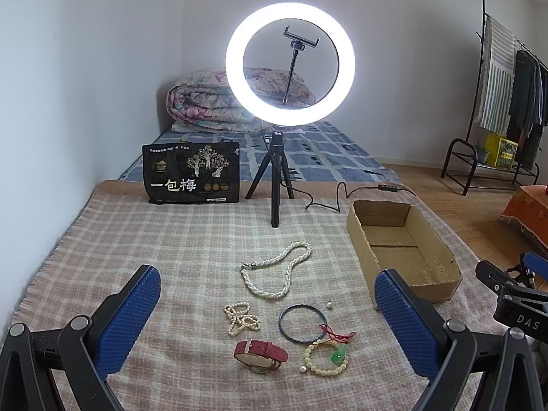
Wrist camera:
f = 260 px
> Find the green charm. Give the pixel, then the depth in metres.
(340, 354), 0.291 m
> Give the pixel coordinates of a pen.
Not found.
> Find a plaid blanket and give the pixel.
(181, 250)
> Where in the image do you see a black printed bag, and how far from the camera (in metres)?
(192, 179), 0.594 m
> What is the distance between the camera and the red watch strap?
0.250 m.
